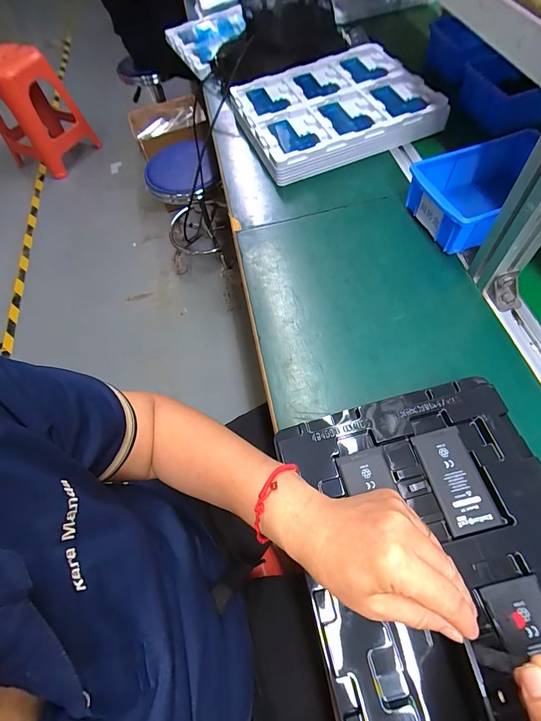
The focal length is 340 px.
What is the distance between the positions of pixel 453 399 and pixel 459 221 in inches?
9.47

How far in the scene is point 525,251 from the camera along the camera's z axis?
15.40 inches

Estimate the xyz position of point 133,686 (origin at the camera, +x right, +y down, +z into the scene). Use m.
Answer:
(-0.086, 0.205, 0.216)

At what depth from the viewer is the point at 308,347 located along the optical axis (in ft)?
1.447

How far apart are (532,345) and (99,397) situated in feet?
1.579

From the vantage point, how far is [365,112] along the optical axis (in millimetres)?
608

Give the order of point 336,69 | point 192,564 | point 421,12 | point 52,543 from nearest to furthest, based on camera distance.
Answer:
1. point 52,543
2. point 192,564
3. point 336,69
4. point 421,12

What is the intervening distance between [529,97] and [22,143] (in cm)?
230.2

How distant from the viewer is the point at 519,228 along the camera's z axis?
14.29 inches

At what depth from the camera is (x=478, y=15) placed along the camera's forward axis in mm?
409

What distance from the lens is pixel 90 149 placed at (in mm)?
1870

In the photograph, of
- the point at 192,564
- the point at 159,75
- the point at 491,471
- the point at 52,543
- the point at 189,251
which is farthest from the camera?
the point at 159,75

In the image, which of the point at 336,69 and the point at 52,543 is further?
the point at 336,69

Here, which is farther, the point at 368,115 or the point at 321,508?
the point at 368,115

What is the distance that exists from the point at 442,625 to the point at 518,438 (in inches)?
6.94

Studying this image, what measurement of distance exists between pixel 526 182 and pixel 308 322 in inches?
10.53

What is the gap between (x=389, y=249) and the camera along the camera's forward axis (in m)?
0.502

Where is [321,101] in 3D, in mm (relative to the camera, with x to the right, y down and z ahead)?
(95, -479, 635)

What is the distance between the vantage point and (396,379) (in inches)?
15.88

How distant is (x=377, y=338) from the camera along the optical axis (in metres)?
0.432

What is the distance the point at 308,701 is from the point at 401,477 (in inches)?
12.16

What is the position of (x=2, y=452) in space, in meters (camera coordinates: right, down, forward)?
(-0.159, 0.055, 0.204)

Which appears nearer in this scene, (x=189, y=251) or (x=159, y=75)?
(x=189, y=251)
